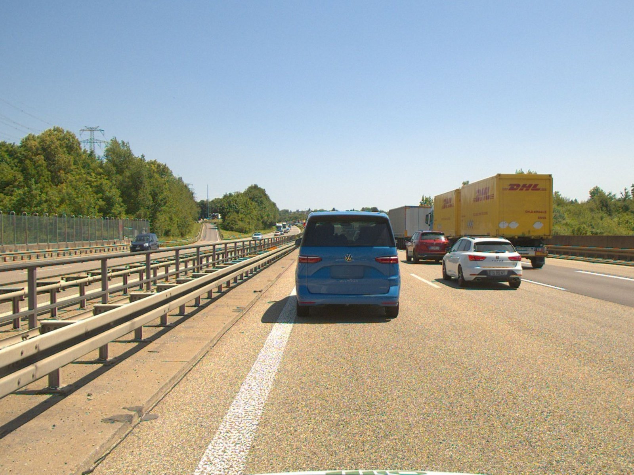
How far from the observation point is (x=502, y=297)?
15.1 m

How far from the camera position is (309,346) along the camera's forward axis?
856cm

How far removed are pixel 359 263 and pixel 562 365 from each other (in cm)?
422

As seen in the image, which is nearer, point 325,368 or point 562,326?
point 325,368

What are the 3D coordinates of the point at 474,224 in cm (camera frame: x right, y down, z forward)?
(805, -65, 3239)

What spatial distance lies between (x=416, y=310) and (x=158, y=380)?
706 cm

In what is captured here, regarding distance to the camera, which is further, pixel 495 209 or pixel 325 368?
pixel 495 209

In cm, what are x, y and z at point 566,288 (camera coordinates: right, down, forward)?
(704, 138, 1783)

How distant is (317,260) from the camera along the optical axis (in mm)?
10918

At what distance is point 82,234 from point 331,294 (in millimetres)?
58938

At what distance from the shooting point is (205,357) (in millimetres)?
7763

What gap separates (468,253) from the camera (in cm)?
1812

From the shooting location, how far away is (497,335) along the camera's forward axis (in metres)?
9.46

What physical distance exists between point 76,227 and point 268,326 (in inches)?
2254

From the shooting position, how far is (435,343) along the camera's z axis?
877 centimetres

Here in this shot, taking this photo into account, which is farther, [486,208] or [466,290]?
[486,208]

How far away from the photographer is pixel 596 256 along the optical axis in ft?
121

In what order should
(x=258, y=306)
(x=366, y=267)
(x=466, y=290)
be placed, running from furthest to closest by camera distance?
(x=466, y=290) > (x=258, y=306) > (x=366, y=267)

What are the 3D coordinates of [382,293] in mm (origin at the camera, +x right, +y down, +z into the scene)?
(1109, 911, 10841)

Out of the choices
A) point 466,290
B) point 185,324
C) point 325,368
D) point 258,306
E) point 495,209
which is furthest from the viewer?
point 495,209

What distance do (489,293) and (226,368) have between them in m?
10.5

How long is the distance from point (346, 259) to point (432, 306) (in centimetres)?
308

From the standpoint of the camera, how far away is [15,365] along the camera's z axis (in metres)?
4.41
